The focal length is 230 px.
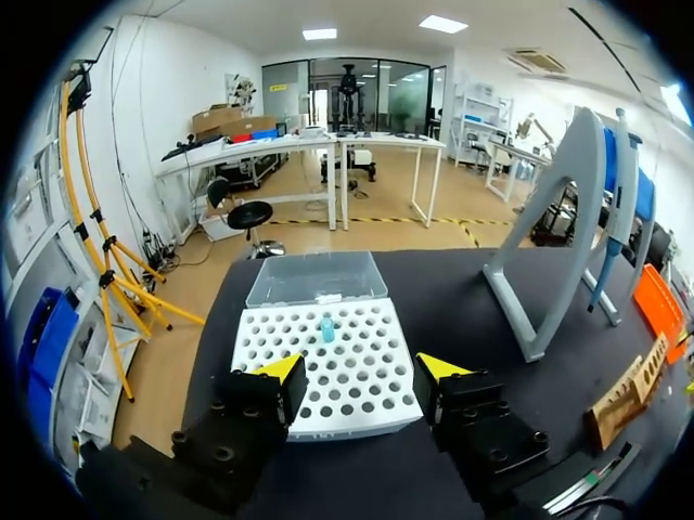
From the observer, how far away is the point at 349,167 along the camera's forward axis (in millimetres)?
2869

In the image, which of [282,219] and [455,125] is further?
[455,125]

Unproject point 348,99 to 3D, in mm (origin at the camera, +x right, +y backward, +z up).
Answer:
(-124, -2238, 2110)

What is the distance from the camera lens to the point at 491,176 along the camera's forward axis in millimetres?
2825

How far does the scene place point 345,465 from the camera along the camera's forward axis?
0.139 metres

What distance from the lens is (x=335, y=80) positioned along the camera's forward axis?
3.915 metres

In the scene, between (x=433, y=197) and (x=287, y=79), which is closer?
(x=433, y=197)

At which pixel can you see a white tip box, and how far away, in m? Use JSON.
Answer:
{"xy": [326, 379], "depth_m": 0.146}

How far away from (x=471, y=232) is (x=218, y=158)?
7.104 feet

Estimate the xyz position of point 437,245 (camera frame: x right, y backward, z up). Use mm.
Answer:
(619, -1731, 205)

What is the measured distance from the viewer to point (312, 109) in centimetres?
433.9

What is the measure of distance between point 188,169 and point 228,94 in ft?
8.245

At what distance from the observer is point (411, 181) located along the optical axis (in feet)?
9.318

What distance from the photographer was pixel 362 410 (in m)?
0.125

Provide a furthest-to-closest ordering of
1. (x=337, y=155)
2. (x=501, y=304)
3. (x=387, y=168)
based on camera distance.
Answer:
(x=387, y=168), (x=337, y=155), (x=501, y=304)

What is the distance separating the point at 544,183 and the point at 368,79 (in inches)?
225.41

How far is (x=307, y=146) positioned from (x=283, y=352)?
4.950ft

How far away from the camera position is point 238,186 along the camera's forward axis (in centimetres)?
255.9
